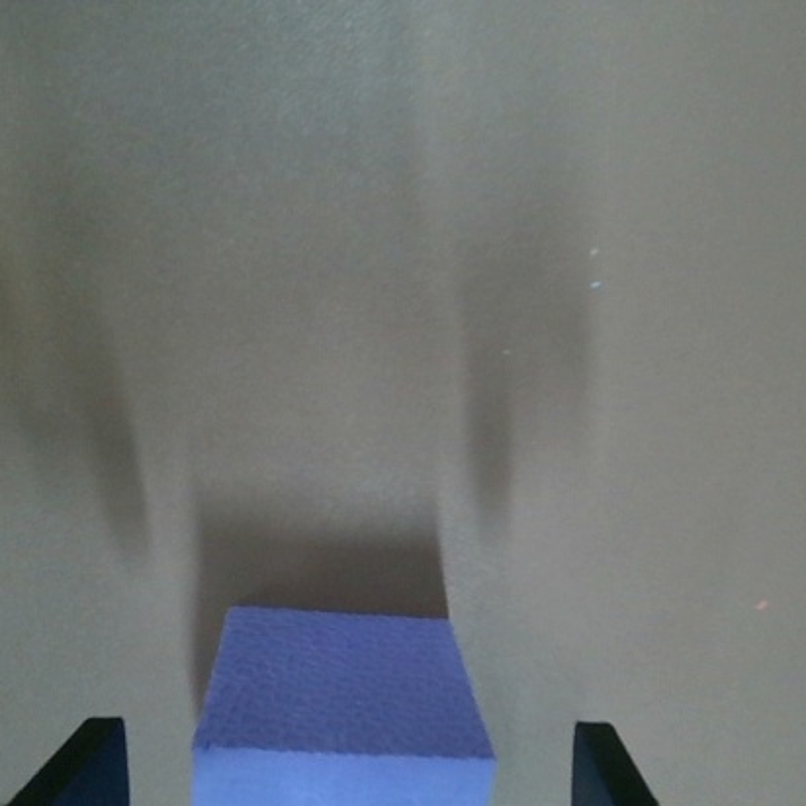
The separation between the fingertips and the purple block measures 1.5 cm.
